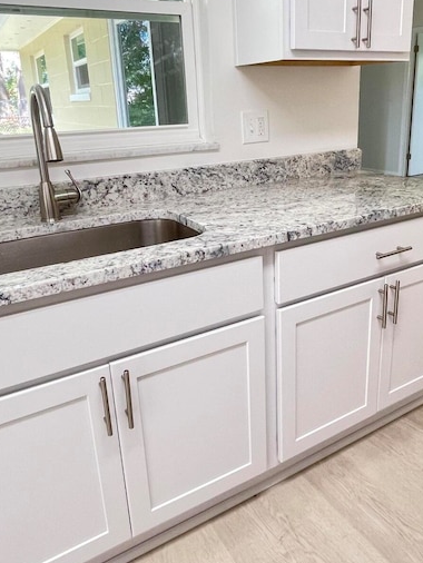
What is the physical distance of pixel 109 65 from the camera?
1.62 metres

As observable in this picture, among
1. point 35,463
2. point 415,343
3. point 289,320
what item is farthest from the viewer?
point 415,343

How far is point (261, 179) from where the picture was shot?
1.83 m

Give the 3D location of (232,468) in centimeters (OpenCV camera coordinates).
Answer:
(6, 54, 140)

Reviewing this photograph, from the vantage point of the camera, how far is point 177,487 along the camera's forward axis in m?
1.32

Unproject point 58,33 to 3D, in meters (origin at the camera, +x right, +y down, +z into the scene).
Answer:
(-0.51, -0.83, 1.51)

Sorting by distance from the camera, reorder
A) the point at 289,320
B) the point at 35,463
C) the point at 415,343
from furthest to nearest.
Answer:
the point at 415,343
the point at 289,320
the point at 35,463

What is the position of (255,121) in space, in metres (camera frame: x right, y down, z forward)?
(0.18, -0.64, 1.78)

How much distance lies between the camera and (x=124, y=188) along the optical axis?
1.62 metres

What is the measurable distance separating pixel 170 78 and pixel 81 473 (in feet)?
4.38

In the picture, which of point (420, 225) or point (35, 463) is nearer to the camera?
point (35, 463)

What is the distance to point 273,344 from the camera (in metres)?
1.34

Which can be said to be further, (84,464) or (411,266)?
(411,266)

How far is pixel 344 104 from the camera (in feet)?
6.39

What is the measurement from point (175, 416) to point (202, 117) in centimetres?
110

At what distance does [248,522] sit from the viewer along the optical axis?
145 centimetres

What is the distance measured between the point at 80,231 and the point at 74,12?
744 millimetres

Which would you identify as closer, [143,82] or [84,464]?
[84,464]

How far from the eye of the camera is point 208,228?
1.27 m

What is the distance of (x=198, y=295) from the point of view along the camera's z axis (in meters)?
1.15

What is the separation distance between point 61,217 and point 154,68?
0.66m

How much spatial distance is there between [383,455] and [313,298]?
716 mm

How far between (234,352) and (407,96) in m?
5.86
